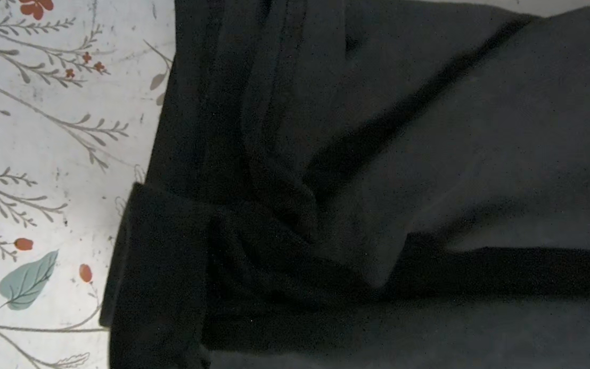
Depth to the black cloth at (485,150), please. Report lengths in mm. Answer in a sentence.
The camera sees the black cloth at (485,150) at a depth of 150 mm.
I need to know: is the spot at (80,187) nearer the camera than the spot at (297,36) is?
no
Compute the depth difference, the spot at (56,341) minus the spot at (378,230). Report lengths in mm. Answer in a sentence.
From the viewpoint, the spot at (56,341) is farther than the spot at (378,230) by approximately 22 mm.
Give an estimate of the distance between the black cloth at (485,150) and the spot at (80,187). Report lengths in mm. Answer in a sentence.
distance from the black cloth at (485,150) to the spot at (80,187) is roughly 178 mm
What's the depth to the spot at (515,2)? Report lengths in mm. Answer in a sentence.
Relative to the camera, the spot at (515,2) sits at a depth of 174 mm.
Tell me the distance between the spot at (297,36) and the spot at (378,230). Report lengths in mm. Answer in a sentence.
distance from the spot at (297,36) to the spot at (378,230) is roughly 74 mm
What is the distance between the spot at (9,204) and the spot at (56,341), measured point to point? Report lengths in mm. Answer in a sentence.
The spot at (9,204) and the spot at (56,341) are 64 mm apart.
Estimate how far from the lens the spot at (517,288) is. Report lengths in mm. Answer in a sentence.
The spot at (517,288) appears at a camera distance of 160 mm.
